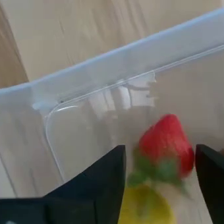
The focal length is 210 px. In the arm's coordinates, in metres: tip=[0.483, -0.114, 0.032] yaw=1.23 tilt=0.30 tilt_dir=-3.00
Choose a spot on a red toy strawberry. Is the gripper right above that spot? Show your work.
Red toy strawberry: pixel (166, 146)
Spot straight below the gripper: (163, 153)
Offset right in the picture ≈ 0.002 m
Offset up in the picture ≈ 0.004 m
Picture right, in the arm's axes = (cos(yaw), sin(yaw)) = (cos(1.23), sin(1.23)) = (0.334, 0.942)
Picture up, in the arm's axes = (-sin(yaw), cos(yaw)) = (-0.942, 0.334)
Move = offset right * picture right + offset up * picture up = 0.002 * (0.334, 0.942) + 0.004 * (-0.942, 0.334) = (-0.003, 0.003) m
Target = tip + move = (0.483, -0.114) + (-0.003, 0.003) = (0.480, -0.111) m
Length of the move = sqrt((-0.003)^2 + 0.003^2) = 0.004 m
Lined up (within 0.02 m)? 0.004 < 0.02, so yes
